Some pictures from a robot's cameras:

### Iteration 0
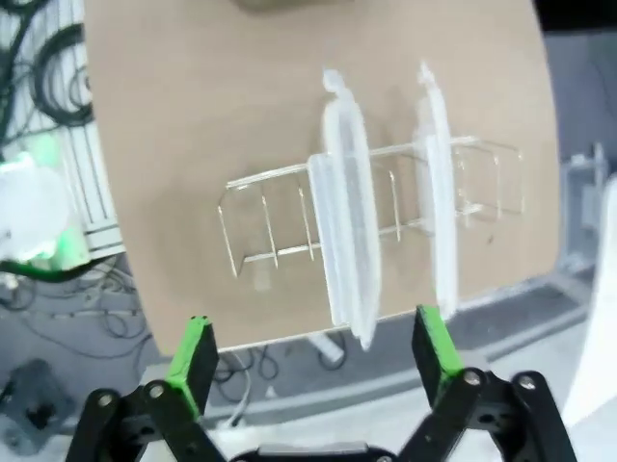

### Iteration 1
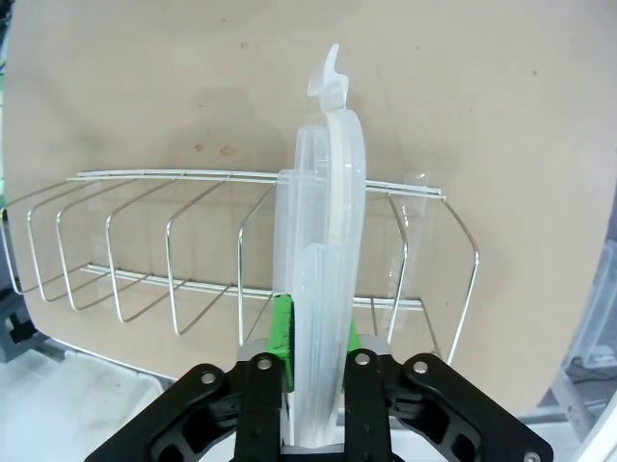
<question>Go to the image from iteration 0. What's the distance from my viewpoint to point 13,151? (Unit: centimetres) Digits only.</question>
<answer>44.0</answer>
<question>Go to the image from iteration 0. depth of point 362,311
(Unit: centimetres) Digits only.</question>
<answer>25.5</answer>
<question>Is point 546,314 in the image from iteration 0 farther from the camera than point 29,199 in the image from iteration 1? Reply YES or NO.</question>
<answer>YES</answer>
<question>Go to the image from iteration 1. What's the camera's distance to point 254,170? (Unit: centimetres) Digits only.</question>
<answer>24.5</answer>
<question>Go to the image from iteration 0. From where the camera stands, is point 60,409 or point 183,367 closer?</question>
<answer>point 183,367</answer>
